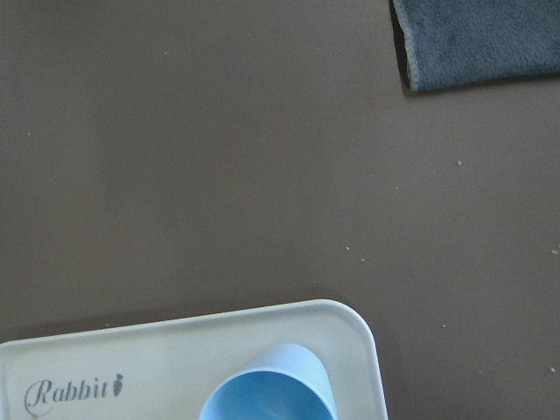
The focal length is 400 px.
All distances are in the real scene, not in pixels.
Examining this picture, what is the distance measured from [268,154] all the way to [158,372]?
7.18 inches

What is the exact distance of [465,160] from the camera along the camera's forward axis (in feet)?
0.909

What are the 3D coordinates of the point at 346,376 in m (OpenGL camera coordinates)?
(0.045, -0.117, -0.282)

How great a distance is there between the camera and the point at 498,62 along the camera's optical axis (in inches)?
10.40

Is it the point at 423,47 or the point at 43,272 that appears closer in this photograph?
the point at 423,47

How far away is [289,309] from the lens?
28.9 centimetres

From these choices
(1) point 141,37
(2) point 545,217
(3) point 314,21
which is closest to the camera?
(2) point 545,217

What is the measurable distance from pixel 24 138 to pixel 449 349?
36.2 centimetres

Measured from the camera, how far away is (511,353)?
268 mm

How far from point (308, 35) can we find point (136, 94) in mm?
139

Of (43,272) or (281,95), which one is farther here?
(43,272)

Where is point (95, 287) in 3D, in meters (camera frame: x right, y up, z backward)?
(-0.144, -0.061, -0.315)

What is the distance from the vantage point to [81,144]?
1.054ft

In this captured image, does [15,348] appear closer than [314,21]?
No

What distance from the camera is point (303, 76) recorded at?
296mm

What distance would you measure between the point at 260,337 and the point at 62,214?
0.184 meters

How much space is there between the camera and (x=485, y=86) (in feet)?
0.909

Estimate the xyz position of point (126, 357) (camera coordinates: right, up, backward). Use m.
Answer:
(-0.118, -0.113, -0.307)

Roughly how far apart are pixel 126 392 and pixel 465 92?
330mm

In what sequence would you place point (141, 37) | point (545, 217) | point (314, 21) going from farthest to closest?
1. point (141, 37)
2. point (314, 21)
3. point (545, 217)

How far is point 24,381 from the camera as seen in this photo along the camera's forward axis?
0.319m

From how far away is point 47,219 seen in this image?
1.061 feet

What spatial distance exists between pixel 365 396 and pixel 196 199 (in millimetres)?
186
